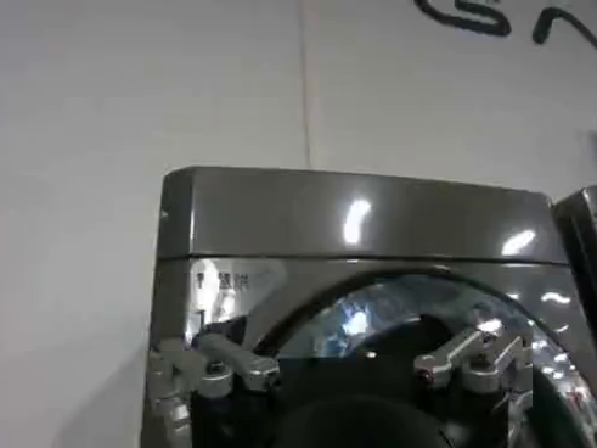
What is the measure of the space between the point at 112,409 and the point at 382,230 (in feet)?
2.951

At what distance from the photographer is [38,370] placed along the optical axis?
105.3 cm

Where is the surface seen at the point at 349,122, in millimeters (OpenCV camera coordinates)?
(221, -435, 1720)

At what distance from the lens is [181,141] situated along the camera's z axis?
57.56 inches

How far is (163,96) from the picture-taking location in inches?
60.01

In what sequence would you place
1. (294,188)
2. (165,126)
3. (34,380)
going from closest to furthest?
1. (294,188)
2. (34,380)
3. (165,126)

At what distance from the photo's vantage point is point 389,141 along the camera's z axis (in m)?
1.734

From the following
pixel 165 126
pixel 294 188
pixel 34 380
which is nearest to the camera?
pixel 294 188

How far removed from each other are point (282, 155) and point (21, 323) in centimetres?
97.2

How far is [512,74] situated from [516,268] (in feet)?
6.624

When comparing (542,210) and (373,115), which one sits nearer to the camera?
(542,210)

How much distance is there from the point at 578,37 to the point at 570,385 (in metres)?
2.876

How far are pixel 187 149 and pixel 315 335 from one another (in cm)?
112.8

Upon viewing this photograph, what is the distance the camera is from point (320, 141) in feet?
5.353

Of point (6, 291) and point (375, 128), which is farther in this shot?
point (375, 128)

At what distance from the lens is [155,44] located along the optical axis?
162.5 cm

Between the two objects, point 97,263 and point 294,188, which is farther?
point 97,263

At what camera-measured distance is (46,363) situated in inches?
41.85

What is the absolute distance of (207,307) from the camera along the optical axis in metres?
0.482

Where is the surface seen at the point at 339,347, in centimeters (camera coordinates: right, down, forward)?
(5.1, 15.0, 48.3)

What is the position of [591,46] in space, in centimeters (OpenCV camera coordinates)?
(193.1, -116.6, 253.8)

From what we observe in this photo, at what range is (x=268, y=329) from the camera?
0.483 metres

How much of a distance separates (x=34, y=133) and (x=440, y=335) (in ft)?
4.561
